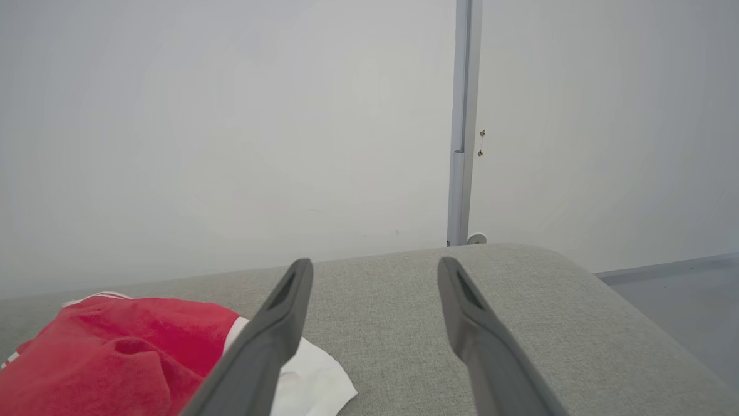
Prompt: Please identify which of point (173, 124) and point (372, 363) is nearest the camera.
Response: point (372, 363)

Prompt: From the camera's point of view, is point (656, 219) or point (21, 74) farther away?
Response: point (656, 219)

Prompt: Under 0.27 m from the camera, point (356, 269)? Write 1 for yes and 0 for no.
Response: 0

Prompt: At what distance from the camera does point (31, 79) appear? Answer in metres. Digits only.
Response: 0.428

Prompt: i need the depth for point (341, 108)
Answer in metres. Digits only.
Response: 0.503

